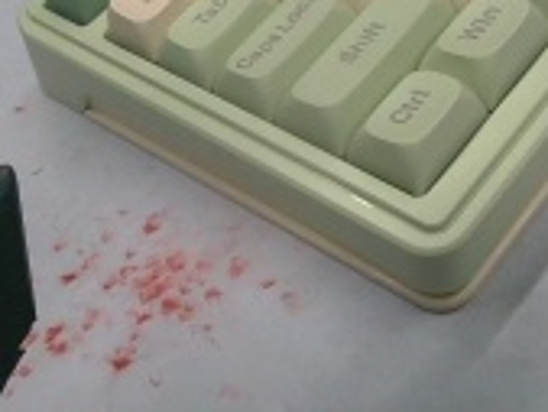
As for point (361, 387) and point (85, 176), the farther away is point (85, 176).
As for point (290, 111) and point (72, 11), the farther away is point (72, 11).
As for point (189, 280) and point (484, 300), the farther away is point (189, 280).
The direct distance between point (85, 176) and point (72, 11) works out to 4.3 cm.
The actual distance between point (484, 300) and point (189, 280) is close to 6.5 cm.
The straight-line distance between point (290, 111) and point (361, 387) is 5.6 cm.
